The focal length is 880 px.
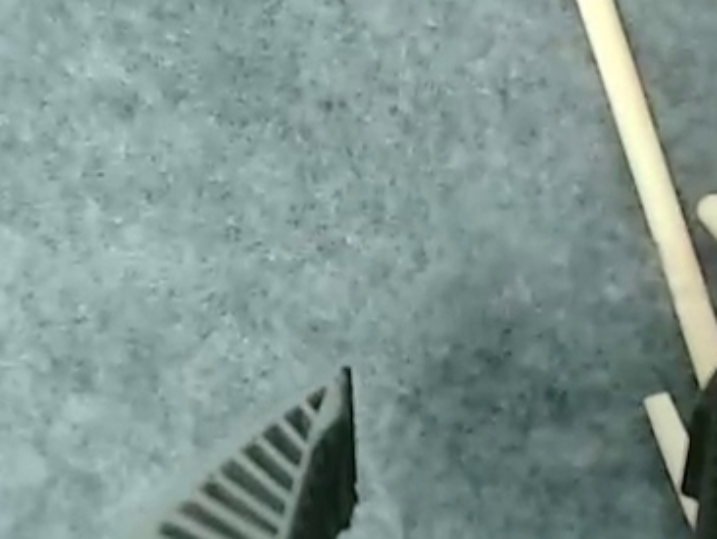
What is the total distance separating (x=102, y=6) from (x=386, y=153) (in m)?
0.06

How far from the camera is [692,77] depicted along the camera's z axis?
153 millimetres

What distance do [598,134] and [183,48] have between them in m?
0.07

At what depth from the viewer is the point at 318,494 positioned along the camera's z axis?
0.11 m

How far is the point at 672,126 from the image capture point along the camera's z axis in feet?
0.50

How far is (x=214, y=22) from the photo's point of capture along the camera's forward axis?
0.16m

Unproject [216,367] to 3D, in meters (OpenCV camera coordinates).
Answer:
(-0.024, 0.017, 0.157)

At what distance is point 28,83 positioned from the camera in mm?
161

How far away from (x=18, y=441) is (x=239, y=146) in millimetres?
63

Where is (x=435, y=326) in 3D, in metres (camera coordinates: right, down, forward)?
(0.014, 0.010, 0.154)

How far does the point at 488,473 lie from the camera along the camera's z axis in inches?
6.00

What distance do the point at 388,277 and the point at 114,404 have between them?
52 mm

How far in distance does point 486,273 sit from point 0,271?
0.274 ft

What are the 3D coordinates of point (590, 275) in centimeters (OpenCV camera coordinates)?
(4.1, 0.1, 15.3)

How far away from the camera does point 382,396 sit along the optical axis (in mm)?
154

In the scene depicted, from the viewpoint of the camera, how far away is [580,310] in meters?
0.15

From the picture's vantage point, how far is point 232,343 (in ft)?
0.51
